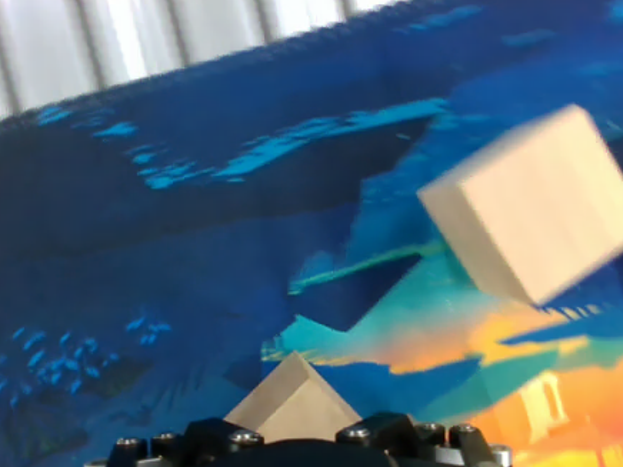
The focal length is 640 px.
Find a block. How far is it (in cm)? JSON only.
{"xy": [535, 212], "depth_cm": 26.1}
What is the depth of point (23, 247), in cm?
30.1
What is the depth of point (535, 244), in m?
0.262
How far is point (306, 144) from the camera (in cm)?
31.0
